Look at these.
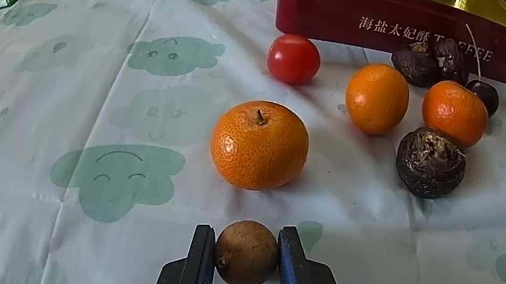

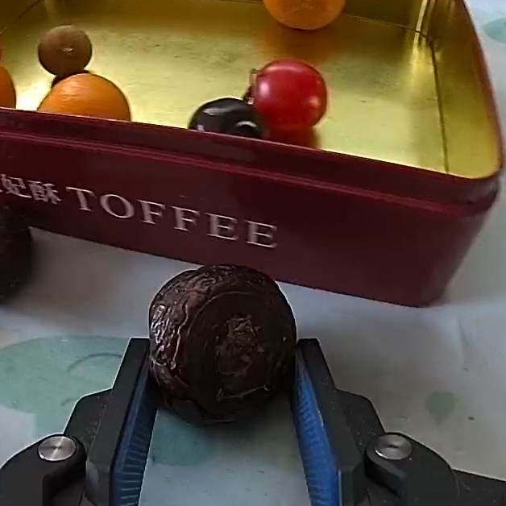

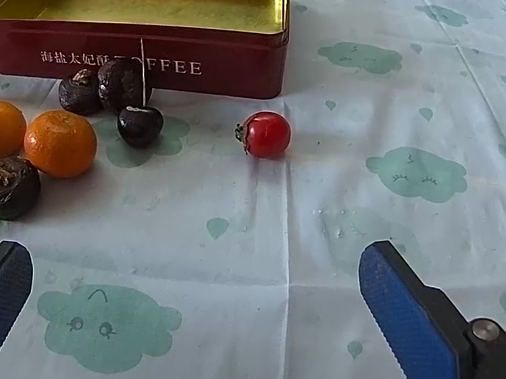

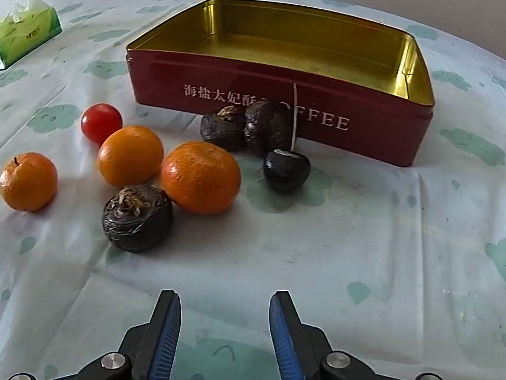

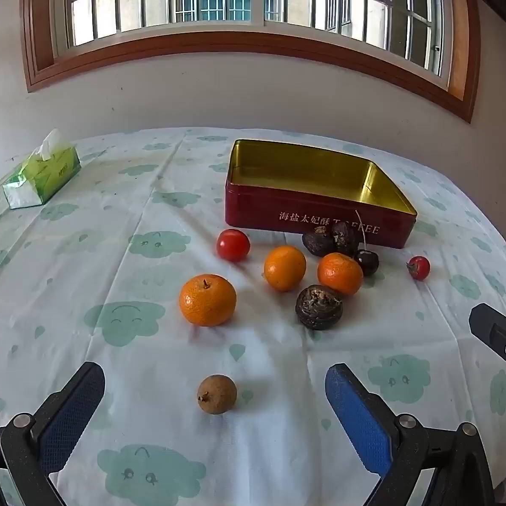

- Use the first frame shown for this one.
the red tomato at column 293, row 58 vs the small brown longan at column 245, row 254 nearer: the small brown longan
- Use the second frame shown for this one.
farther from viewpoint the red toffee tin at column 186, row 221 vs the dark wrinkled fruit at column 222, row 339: the red toffee tin
